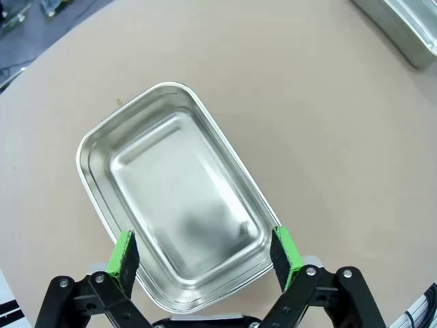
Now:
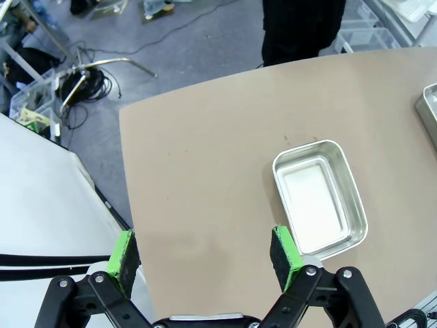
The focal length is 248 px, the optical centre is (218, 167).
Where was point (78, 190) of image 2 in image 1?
hidden
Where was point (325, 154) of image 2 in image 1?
[183, 107]
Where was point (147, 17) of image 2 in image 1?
[49, 14]
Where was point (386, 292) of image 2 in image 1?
hidden
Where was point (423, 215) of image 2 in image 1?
[402, 163]
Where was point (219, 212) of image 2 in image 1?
[60, 240]
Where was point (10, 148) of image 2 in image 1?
out of view
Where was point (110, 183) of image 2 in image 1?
hidden
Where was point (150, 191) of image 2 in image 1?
[0, 228]
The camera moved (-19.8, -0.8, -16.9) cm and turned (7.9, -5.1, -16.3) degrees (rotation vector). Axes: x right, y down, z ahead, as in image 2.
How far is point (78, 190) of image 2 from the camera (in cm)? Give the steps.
Same point in image 1: hidden, so can't triangulate
Depth by eye ≈ 121.3 cm
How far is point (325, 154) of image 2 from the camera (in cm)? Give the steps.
Same point in image 1: (183, 107)
Lens distortion: too large to triangulate
Depth by eye ≈ 43.8 cm
